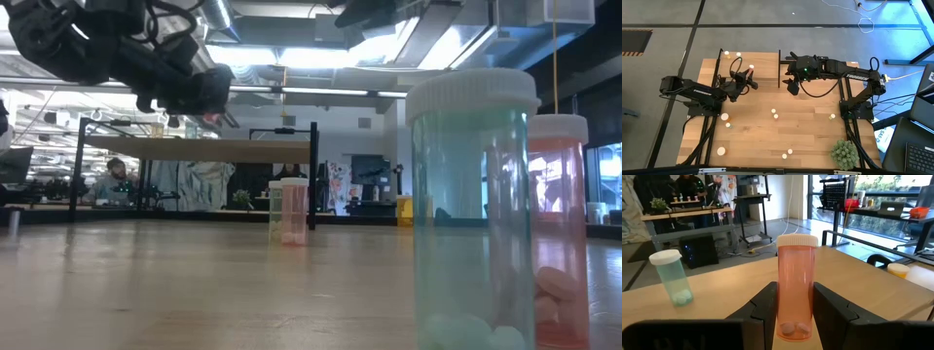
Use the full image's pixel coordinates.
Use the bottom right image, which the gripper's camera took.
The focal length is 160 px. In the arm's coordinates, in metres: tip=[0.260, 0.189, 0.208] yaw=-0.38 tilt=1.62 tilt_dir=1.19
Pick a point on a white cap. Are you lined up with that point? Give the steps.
White cap: pixel (797, 241)
Where the gripper would land if lowered straight down: (793, 291)
Gap right in the image ≈ 0.000 m
Gap up in the image ≈ -0.005 m, ignoring height (the point only appears above the landing spot because of the viewpoint)
Image right, in the arm's axes = (cos(yaw), sin(yaw)) = (cos(-0.38), sin(-0.38)) = (0.929, -0.371)
Image up, in the arm's axes = (-sin(yaw), cos(yaw)) = (0.371, 0.929)
Move = gap right × image right + gap up × image up = 0.000 × (0.929, -0.371) + (-0.005) × (0.371, 0.929) = (-0.002, -0.005) m
New position = tip + move = (0.260, 0.189) + (-0.002, -0.005) = (0.258, 0.184) m
Length of the move = √((-0.002)² + (-0.005)²) = 0.005 m
Lined up (within 0.02 m)? 0.005 < 0.02, so yes
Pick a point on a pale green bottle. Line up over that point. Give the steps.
Pale green bottle: pixel (673, 276)
Where the gripper would land if lowered straight down: (793, 291)
Gap right in the image ≈ -0.123 m
Gap up in the image ≈ 0.055 m
Image right, in the arm's axes = (cos(yaw), sin(yaw)) = (cos(-0.38), sin(-0.38)) = (0.929, -0.371)
Image up, in the arm's axes = (-sin(yaw), cos(yaw)) = (0.371, 0.929)
Move = gap right × image right + gap up × image up = -0.123 × (0.929, -0.371) + 0.055 × (0.371, 0.929) = (-0.094, 0.097) m
New position = tip + move = (0.260, 0.189) + (-0.094, 0.097) = (0.166, 0.286) m
Length of the move = √((-0.094)² + 0.097²) = 0.135 m
Lined up to begin with (within 0.02 m)? 0.135 ≥ 0.02, so no
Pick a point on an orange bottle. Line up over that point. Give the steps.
Orange bottle: pixel (897, 269)
Where the gripper would land if lowered straight down: (793, 291)
Gap right in the image ≈ 0.280 m
Gap up in the image ≈ 0.265 m
Image right, in the arm's axes = (cos(yaw), sin(yaw)) = (cos(-0.38), sin(-0.38)) = (0.929, -0.371)
Image up, in the arm's axes = (-sin(yaw), cos(yaw)) = (0.371, 0.929)
Move = gap right × image right + gap up × image up = 0.280 × (0.929, -0.371) + 0.265 × (0.371, 0.929) = (0.358, 0.142) m
New position = tip + move = (0.260, 0.189) + (0.358, 0.142) = (0.618, 0.331) m
Length of the move = √(0.358² + 0.142²) = 0.385 m
Lined up to begin with (within 0.02 m)? 0.385 ≥ 0.02, so no
